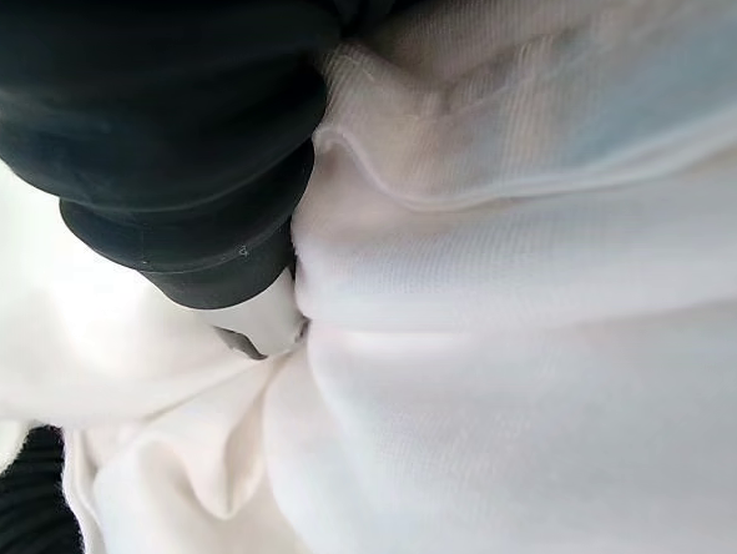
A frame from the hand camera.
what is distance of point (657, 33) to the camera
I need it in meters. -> 0.064
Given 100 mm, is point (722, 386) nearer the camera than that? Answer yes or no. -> yes
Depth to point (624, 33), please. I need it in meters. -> 0.066
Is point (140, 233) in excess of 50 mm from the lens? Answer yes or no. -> yes
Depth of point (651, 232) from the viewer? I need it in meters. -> 0.068
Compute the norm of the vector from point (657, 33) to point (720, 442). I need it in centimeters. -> 7.2
